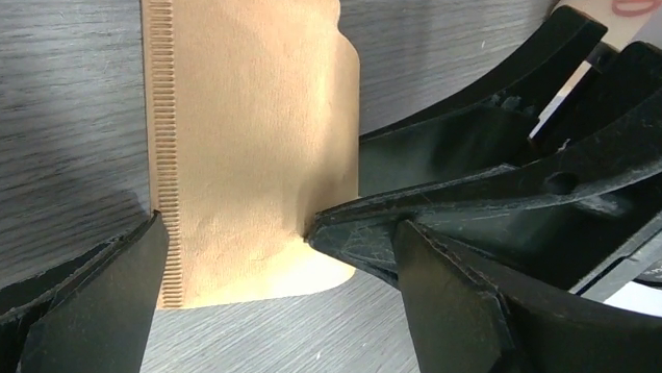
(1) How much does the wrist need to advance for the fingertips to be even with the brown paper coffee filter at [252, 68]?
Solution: approx. 3.9 centimeters
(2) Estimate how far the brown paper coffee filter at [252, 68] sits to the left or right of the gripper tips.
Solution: left 0.9 centimeters
